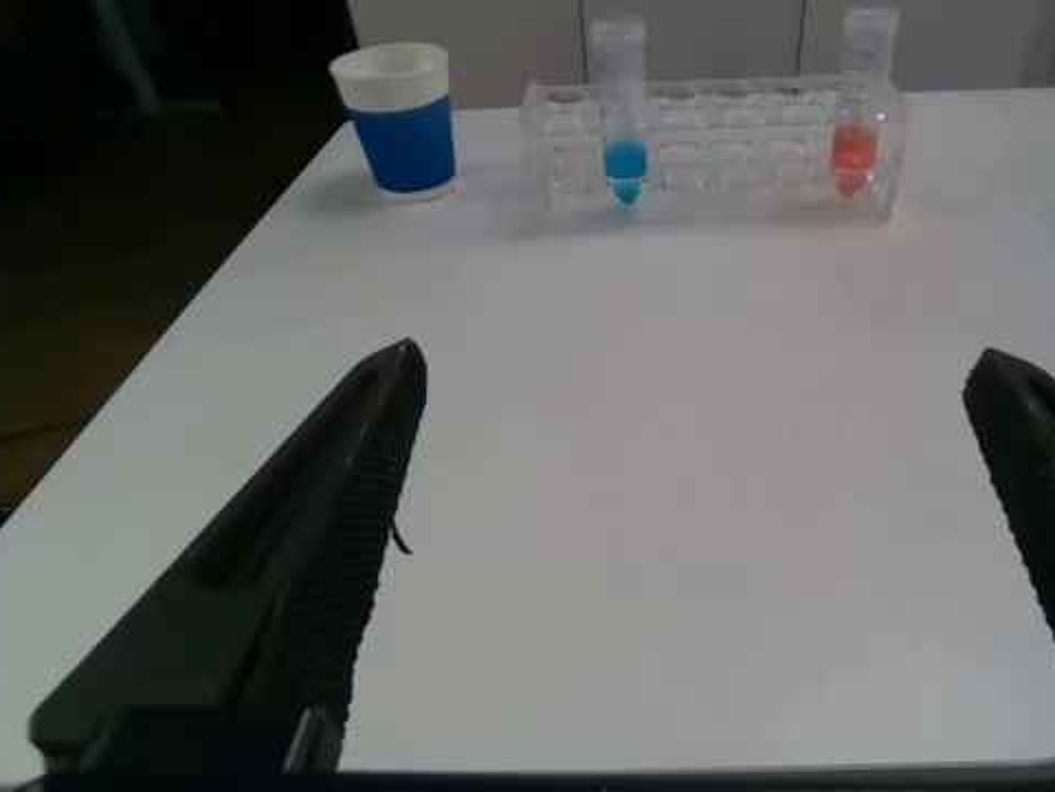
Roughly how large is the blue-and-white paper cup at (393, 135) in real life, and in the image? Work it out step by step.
Physical span ≈ 10.7 cm
Edge pixels: (387, 44), (398, 199)
Span in pixels = √((398 - 387)² + (199 - 44)²) = 155 px
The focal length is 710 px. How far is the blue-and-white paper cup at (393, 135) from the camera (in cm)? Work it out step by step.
Distance from the camera = focal length · physical span / span in pixels = 710 · 10.7 / 155 = 49.0 cm
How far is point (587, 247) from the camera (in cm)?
45.5
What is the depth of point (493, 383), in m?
0.358
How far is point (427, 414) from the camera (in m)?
0.341
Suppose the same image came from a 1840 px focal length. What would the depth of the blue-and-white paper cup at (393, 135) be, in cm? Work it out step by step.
Distance from the camera = focal length · physical span / span in pixels = 1840 · 10.7 / 155 = 127.0 cm
